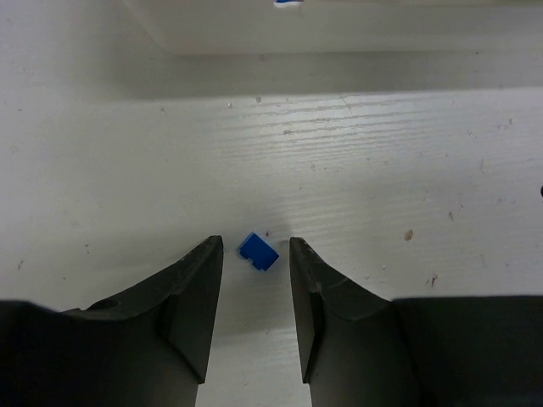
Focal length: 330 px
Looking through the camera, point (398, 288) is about 16.5 cm away.
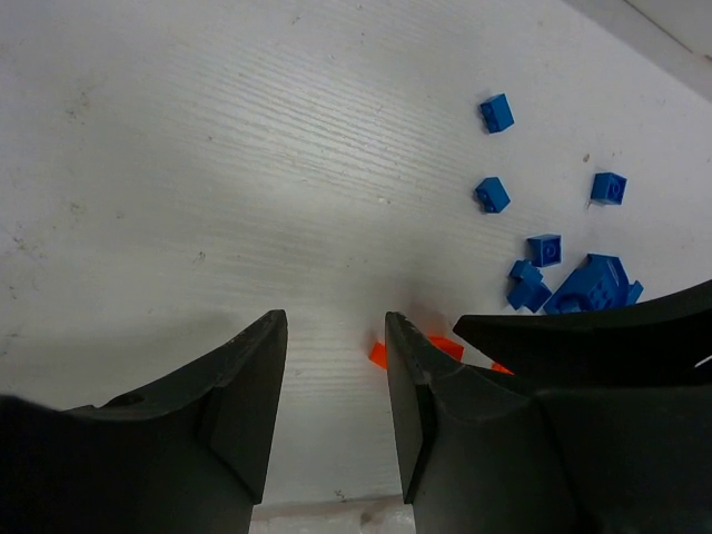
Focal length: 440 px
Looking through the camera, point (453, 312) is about 22.5 cm away.
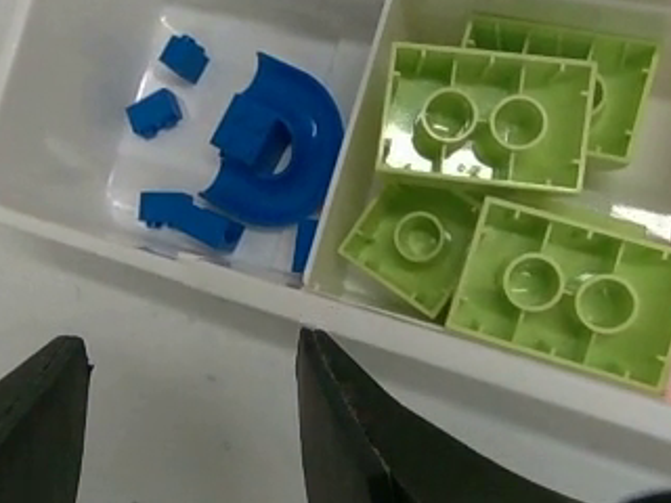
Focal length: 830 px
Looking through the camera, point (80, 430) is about 13.9 cm away.
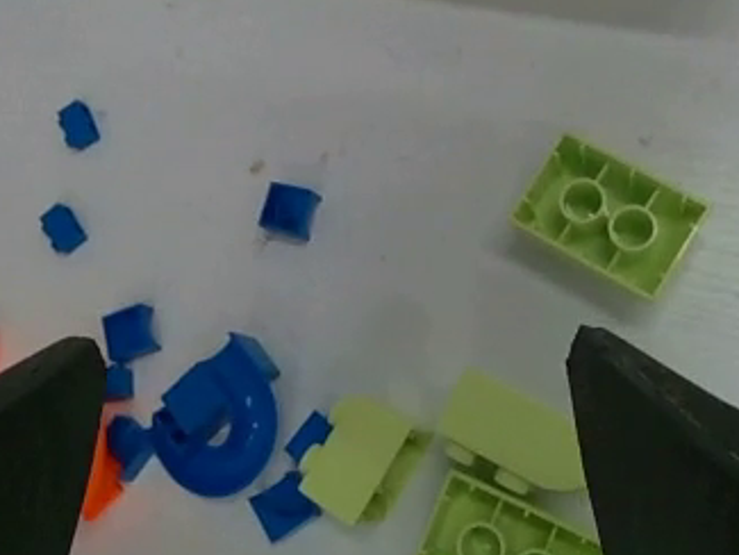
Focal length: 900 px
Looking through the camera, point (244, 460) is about 27.9 cm away.
